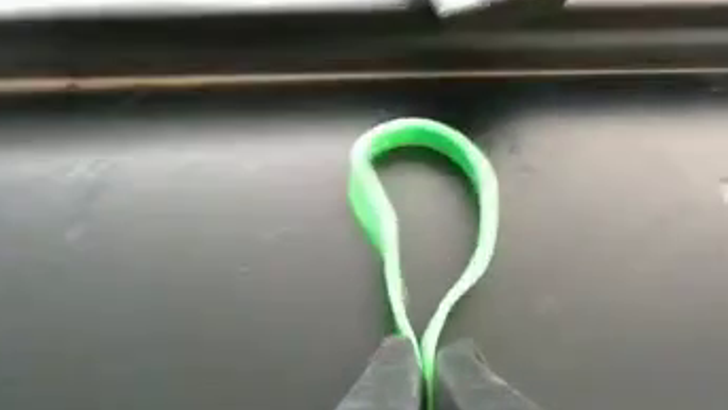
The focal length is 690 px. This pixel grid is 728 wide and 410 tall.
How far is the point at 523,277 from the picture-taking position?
12.7 centimetres

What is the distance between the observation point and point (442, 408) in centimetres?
8.7

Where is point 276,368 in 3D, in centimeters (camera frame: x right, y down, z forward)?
(-1.5, 2.8, 11.7)

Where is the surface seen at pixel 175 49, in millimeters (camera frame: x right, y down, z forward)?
(-39, -32, 147)

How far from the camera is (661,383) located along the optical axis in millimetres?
116

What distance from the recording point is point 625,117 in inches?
5.70

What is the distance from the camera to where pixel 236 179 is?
137 millimetres

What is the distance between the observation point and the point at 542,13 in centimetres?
13.9

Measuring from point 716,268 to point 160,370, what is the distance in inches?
4.07

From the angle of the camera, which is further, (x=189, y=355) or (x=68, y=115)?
(x=68, y=115)

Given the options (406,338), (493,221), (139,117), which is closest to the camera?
(406,338)

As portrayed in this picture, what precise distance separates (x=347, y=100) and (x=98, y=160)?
5.2 centimetres

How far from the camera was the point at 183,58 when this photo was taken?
0.485 feet

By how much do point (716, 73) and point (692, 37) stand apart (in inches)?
0.40

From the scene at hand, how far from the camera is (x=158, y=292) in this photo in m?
0.12

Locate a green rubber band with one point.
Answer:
(423, 207)

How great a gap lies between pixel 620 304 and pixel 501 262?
0.02m

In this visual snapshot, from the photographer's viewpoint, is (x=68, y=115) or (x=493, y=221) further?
(x=68, y=115)
